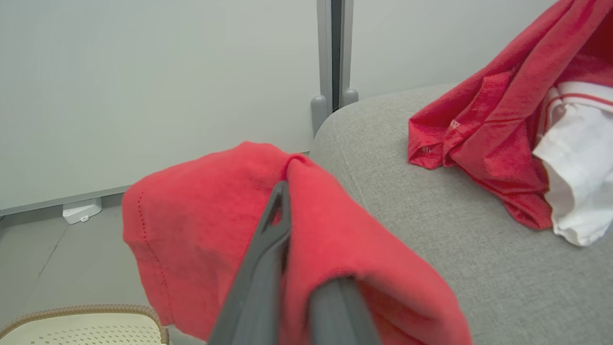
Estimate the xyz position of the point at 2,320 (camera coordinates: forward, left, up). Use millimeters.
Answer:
(544, 655, -319)

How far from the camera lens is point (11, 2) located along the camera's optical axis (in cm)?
44.7

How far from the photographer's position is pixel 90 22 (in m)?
0.497

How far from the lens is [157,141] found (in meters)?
0.678

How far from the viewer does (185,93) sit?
62.0 centimetres

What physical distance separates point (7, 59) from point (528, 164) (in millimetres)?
823

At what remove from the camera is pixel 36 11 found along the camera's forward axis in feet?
1.528

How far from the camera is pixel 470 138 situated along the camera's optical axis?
23.8 cm

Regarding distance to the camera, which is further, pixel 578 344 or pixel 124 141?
pixel 124 141

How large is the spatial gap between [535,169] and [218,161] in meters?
0.230

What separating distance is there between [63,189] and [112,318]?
0.481 meters

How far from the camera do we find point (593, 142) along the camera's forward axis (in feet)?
0.602

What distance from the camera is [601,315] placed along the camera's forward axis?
0.166m

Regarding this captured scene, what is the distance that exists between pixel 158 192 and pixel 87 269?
2.378 ft

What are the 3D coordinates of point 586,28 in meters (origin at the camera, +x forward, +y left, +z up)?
(0.164, -0.167, 0.086)

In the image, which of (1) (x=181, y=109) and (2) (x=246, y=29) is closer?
(2) (x=246, y=29)

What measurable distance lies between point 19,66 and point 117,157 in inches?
10.16

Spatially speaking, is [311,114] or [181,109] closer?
[181,109]

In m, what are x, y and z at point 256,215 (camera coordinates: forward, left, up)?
(0.101, 0.018, -0.015)

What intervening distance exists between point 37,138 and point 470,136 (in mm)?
837

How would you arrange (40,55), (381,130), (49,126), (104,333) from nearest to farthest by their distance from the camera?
(381,130), (104,333), (40,55), (49,126)

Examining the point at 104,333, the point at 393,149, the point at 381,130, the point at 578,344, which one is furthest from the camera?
the point at 104,333

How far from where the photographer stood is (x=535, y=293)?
0.603ft
